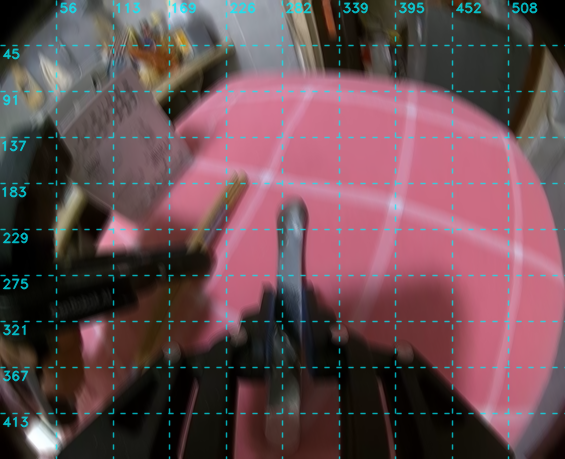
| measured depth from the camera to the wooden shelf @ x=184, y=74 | 41.5 cm |
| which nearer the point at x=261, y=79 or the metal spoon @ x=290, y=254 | The metal spoon @ x=290, y=254 |
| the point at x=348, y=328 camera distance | 11.9 cm |
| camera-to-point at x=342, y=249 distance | 14.0 cm |
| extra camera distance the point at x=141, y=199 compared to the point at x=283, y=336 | 8.1 cm |
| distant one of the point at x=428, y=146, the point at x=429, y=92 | The point at x=429, y=92 |
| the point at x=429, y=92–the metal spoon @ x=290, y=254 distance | 25.7 cm |
